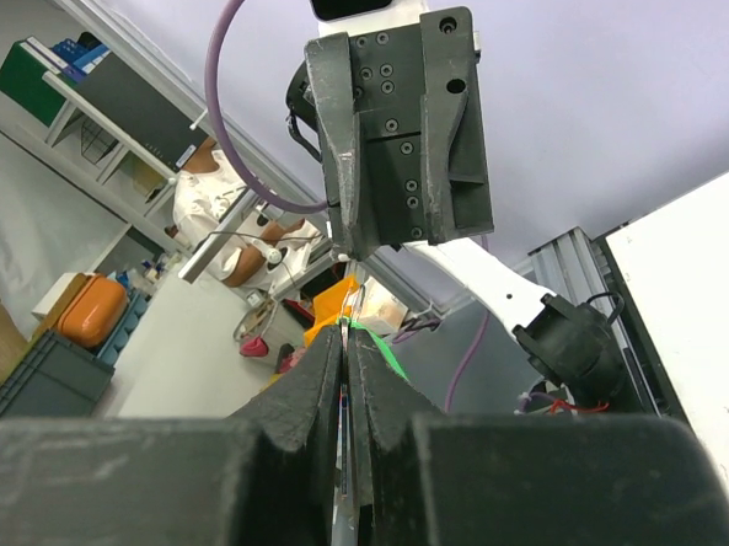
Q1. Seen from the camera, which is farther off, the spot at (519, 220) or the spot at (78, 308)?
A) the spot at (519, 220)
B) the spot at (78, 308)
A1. B)

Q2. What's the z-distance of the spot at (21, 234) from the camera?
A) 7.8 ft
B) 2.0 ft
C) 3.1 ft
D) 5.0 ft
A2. A)

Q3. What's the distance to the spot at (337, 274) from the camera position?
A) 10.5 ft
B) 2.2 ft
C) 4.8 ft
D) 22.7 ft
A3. C)

